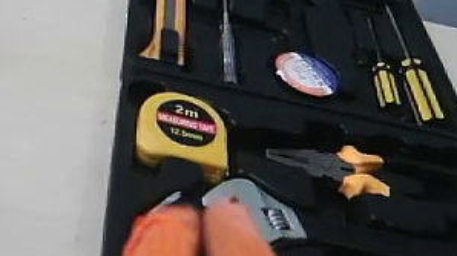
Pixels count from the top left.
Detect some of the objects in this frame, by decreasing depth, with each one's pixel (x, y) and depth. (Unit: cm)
- yellow screwdriver: [385, 86]; 60.1 cm
- yellow screwdriver: [427, 108]; 58.7 cm
- round electrical tape roll: [309, 74]; 56.5 cm
- yellow measuring tape: [169, 124]; 46.7 cm

